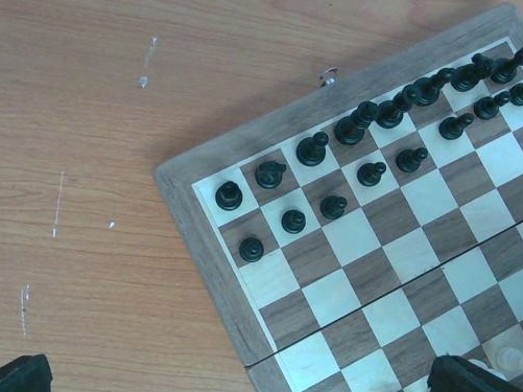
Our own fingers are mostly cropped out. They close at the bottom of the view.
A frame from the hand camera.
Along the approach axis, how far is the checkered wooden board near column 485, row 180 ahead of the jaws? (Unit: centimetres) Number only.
19.8
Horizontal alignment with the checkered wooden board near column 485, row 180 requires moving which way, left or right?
right
